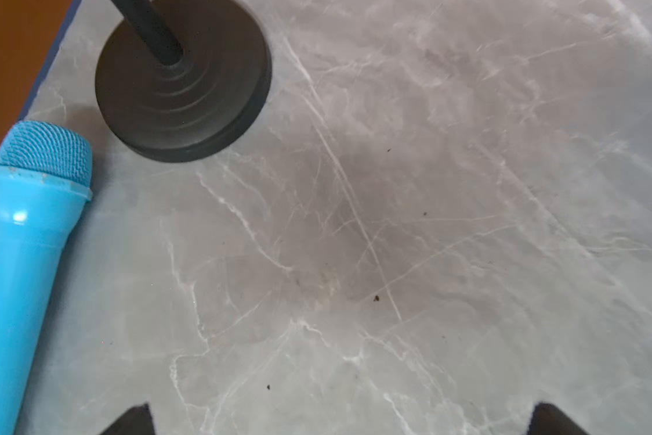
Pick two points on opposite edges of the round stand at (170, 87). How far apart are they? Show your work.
True span ≈ 11.1 cm
Edge pixels: (112, 130), (257, 24)
Span in pixels = sqrt((257 - 112)^2 + (130 - 24)^2) = 180 px
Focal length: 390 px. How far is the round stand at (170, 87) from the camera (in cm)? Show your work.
Depth = focal length * true span / span in pixels = 390 * 11.1 / 180 = 24.1 cm
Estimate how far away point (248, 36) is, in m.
0.26
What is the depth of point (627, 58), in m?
0.24
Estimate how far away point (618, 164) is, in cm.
22.6
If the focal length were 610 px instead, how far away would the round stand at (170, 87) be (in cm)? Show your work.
Depth = focal length * true span / span in pixels = 610 * 11.1 / 180 = 37.6 cm
